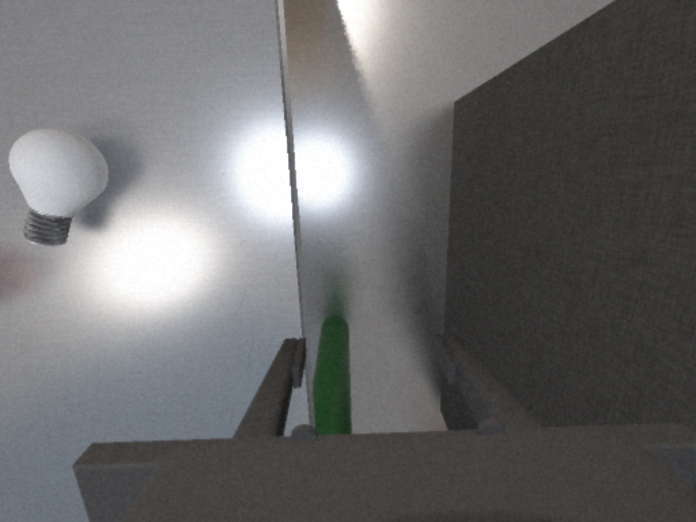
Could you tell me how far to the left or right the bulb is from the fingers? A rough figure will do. 197 millimetres left
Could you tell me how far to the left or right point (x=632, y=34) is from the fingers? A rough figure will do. 292 millimetres right
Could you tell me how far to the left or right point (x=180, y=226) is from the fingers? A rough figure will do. 144 millimetres left
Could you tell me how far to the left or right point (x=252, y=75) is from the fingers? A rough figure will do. 74 millimetres left
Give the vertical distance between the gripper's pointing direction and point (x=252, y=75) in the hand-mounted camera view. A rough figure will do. 126 millimetres up
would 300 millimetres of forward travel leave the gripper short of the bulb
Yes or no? no
